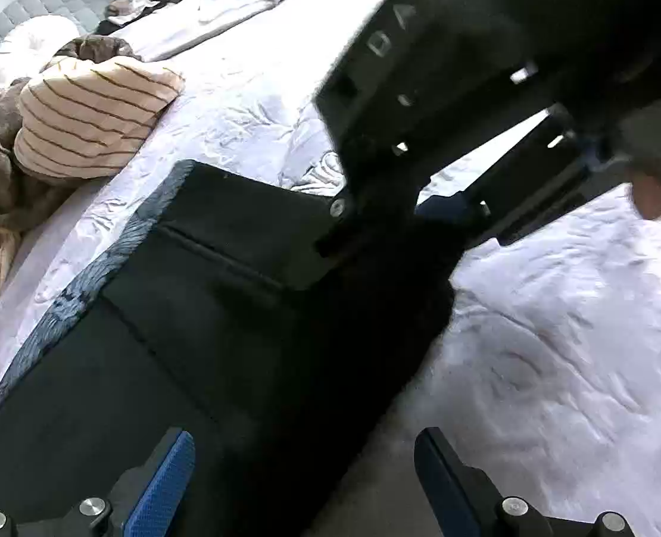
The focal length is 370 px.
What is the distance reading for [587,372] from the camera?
13.3cm

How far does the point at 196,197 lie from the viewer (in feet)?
0.66

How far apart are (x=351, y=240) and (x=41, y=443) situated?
18.3 cm

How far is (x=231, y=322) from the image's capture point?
0.501 feet

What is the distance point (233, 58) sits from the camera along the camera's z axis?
0.44 meters

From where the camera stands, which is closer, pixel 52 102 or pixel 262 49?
pixel 52 102

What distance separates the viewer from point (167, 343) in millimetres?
155

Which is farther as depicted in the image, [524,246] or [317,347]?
[524,246]

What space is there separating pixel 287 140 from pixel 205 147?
0.07 metres

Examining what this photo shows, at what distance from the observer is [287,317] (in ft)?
0.48

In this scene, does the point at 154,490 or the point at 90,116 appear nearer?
the point at 154,490

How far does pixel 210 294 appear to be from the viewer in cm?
16.3

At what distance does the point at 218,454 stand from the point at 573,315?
0.17 meters

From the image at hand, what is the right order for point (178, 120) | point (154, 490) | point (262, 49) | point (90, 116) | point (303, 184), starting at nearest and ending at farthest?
1. point (154, 490)
2. point (303, 184)
3. point (90, 116)
4. point (178, 120)
5. point (262, 49)

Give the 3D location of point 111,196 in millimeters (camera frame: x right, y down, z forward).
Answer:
(-220, -83, 326)

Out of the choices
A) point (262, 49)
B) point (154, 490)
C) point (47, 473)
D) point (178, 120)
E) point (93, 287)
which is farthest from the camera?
point (262, 49)

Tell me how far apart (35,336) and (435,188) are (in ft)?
0.88

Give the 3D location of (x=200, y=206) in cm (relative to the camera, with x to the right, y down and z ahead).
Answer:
(-7.2, -3.7, 19.8)

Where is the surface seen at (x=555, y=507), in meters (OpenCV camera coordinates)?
(0.102, 0.097, 0.112)

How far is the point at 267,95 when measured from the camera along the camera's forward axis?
325 millimetres

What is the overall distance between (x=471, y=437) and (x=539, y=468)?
0.04m

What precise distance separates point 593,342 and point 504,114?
4.88 inches

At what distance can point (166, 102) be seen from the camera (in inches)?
15.16
